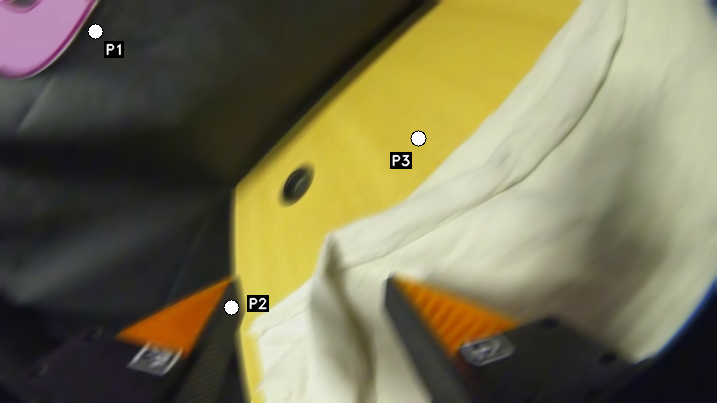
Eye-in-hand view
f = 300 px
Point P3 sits 10 inches from the camera.
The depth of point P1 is 6 inches.
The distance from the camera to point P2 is 5 inches.
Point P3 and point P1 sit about 15 inches from each other.
